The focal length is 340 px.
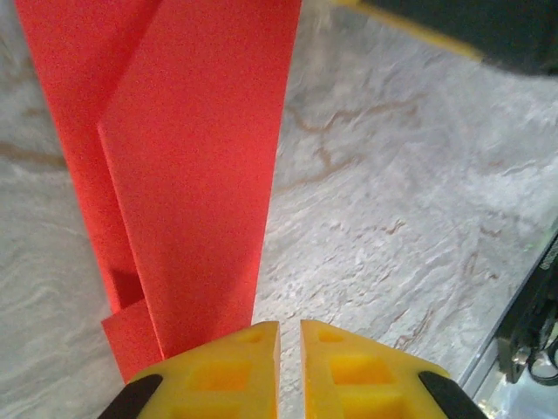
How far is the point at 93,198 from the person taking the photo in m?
0.07

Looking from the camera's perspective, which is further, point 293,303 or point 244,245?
point 293,303

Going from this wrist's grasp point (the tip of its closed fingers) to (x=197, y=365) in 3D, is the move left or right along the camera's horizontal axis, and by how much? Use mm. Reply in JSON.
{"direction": "left", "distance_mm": 19}

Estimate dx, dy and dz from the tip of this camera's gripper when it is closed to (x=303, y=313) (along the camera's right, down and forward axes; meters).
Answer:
(0.006, 0.002, 0.030)

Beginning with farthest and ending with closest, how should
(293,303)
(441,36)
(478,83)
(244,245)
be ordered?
1. (478,83)
2. (293,303)
3. (244,245)
4. (441,36)

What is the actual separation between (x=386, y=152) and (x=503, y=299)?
0.19 metres

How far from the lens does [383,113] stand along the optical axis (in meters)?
0.13

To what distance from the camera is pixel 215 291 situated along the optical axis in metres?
0.09

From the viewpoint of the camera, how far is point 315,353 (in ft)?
0.23

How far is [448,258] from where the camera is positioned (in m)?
0.18

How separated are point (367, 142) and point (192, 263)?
0.08 m

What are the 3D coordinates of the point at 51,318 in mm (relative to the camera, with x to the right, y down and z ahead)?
(-51, 24, 74)

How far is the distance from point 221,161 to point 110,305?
0.144ft

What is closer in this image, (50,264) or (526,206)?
(50,264)

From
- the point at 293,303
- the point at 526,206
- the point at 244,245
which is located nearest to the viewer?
the point at 244,245

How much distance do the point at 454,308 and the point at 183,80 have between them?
0.20 meters

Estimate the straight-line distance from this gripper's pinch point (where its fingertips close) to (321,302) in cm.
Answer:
3.7

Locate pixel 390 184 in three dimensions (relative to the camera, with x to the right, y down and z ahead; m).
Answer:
(0.044, -0.010, 0.139)

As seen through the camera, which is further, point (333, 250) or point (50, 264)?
point (333, 250)

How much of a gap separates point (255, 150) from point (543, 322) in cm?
31.6

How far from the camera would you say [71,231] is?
73mm

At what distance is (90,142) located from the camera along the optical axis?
2.77 inches

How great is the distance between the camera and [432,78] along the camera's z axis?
14.3 centimetres

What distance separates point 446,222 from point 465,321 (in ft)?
0.27

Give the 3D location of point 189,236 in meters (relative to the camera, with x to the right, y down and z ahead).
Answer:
(-0.023, 0.007, 0.086)

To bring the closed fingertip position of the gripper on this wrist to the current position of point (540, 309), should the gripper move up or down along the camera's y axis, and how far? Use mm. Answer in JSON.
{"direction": "down", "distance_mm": 50}

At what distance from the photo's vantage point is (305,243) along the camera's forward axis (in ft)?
0.38
